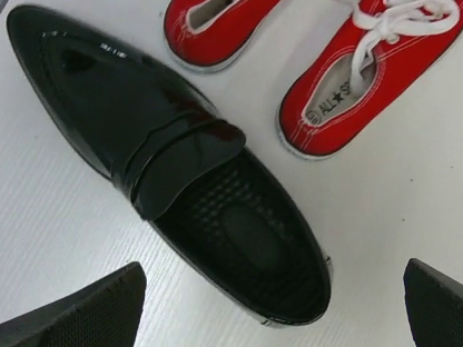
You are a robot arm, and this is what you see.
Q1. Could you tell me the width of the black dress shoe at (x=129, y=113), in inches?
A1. 3.3 in

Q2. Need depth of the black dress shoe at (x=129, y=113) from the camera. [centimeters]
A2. Maybe 29.1 cm.

